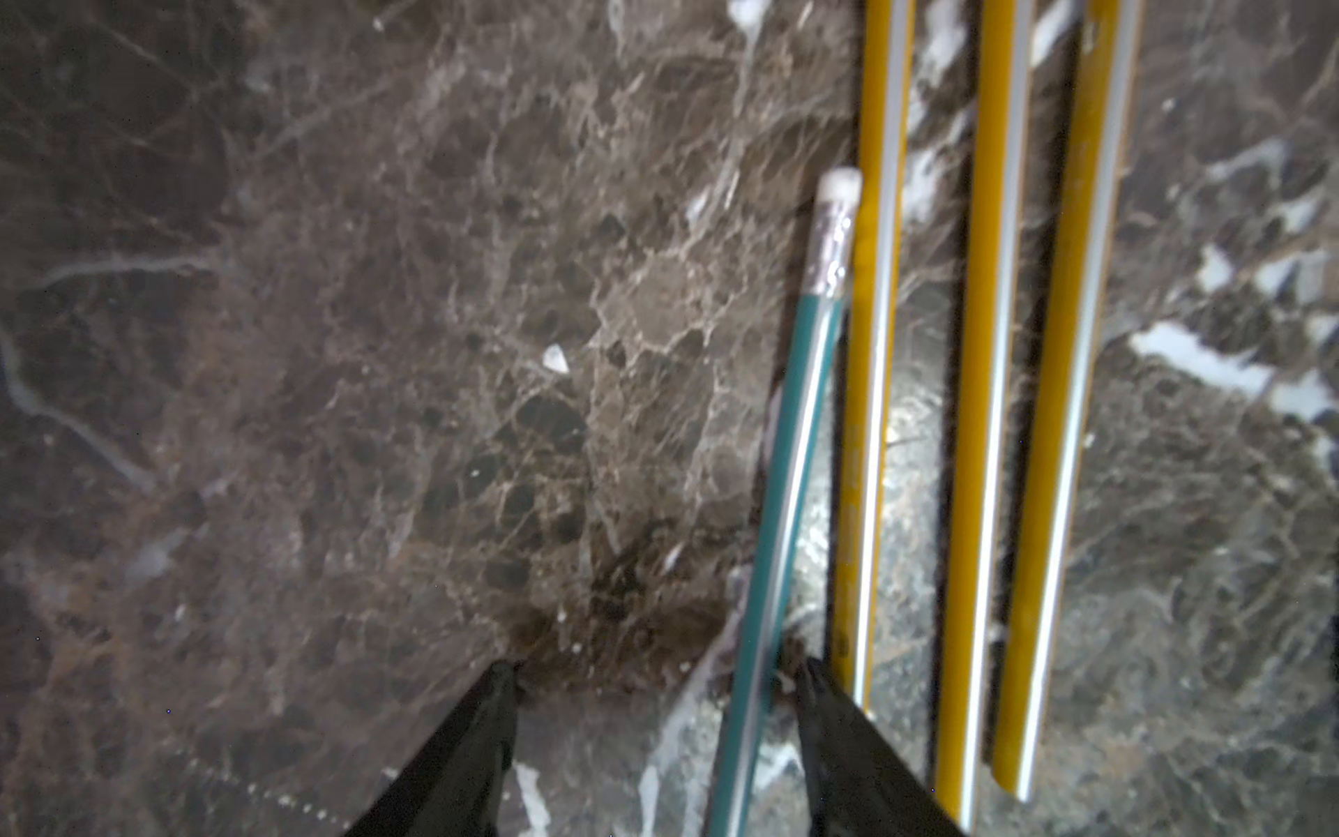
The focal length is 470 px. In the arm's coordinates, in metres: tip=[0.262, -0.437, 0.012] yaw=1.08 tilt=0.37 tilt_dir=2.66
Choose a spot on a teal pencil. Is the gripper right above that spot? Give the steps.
Teal pencil: pixel (786, 465)
Where the gripper would land: (654, 674)
Offset right in the image ≈ 0.025 m
Offset up in the image ≈ 0.043 m
Image right, in the arm's axes = (cos(yaw), sin(yaw)) = (cos(1.08), sin(1.08)) = (0.471, 0.882)
Image up, in the arm's axes = (-sin(yaw), cos(yaw)) = (-0.882, 0.471)
Move = offset right * image right + offset up * image up = 0.025 * (0.471, 0.882) + 0.043 * (-0.882, 0.471) = (-0.026, 0.042) m
Goal = tip + move = (0.262, -0.437) + (-0.026, 0.042) = (0.236, -0.395) m
Length of the move = sqrt((-0.026)^2 + 0.042^2) = 0.049 m
Lined up (within 0.02 m)? 0.049 >= 0.02, so no
